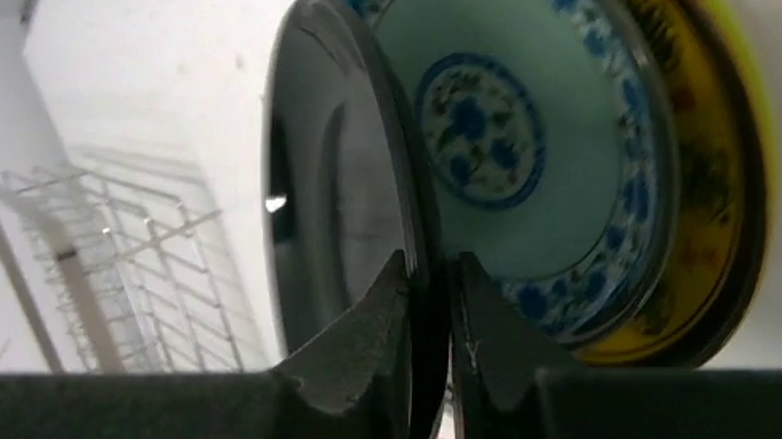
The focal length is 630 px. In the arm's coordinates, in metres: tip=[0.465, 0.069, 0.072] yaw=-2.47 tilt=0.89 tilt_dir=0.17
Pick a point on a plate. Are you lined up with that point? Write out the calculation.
Plate: pixel (519, 61)
Spot straight below the gripper: (575, 184)
Offset right in the image ≈ -0.022 m
Offset up in the image ≈ 0.032 m
Image right, in the arm's axes = (cos(yaw), sin(yaw)) = (cos(-2.47), sin(-2.47)) = (-0.783, -0.622)
Image up, in the arm's axes = (-sin(yaw), cos(yaw)) = (0.622, -0.783)
Move = offset right * image right + offset up * image up = -0.022 * (-0.783, -0.622) + 0.032 * (0.622, -0.783) = (0.037, -0.011) m
Goal = tip + move = (0.465, 0.069) + (0.037, -0.011) = (0.502, 0.058) m
Distance to move = sqrt(0.037^2 + (-0.011)^2) = 0.039 m
Lined up (within 0.02 m)? 0.039 >= 0.02, so no
